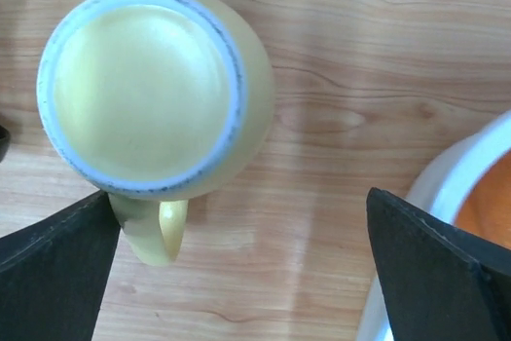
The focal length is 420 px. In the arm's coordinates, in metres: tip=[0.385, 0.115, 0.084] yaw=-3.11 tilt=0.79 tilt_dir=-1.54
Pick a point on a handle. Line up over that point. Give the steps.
Handle: pixel (151, 230)
Going straight down, the gripper lands at: (235, 171)
Gap right in the image ~ -0.025 m
Gap up in the image ~ -0.010 m
Image right, in the arm's axes = (cos(yaw), sin(yaw)) = (cos(-3.11), sin(-3.11)) = (-1.000, -0.032)
Image up, in the arm's axes = (-sin(yaw), cos(yaw)) = (0.032, -1.000)
Move = gap right * image right + gap up * image up = -0.025 * (-1.000, -0.032) + (-0.010) * (0.032, -1.000) = (0.025, 0.011) m
Target = tip + move = (0.385, 0.115) + (0.025, 0.011) = (0.410, 0.126) m
Length of the move = sqrt(0.025**2 + 0.011**2) = 0.027 m
Lined up before moving (within 0.02 m)? 0.027 >= 0.02, so no
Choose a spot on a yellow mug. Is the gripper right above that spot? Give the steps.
Yellow mug: pixel (141, 87)
Going straight down, the gripper lands at: (235, 171)
Gap right in the image ~ -0.018 m
Gap up in the image ~ 0.037 m
Image right, in the arm's axes = (cos(yaw), sin(yaw)) = (cos(-3.11), sin(-3.11)) = (-1.000, -0.032)
Image up, in the arm's axes = (-sin(yaw), cos(yaw)) = (0.032, -1.000)
Move = gap right * image right + gap up * image up = -0.018 * (-1.000, -0.032) + 0.037 * (0.032, -1.000) = (0.019, -0.036) m
Target = tip + move = (0.385, 0.115) + (0.019, -0.036) = (0.404, 0.079) m
Length of the move = sqrt(0.019**2 + (-0.036)**2) = 0.041 m
Lined up (within 0.02 m)? 0.041 >= 0.02, so no
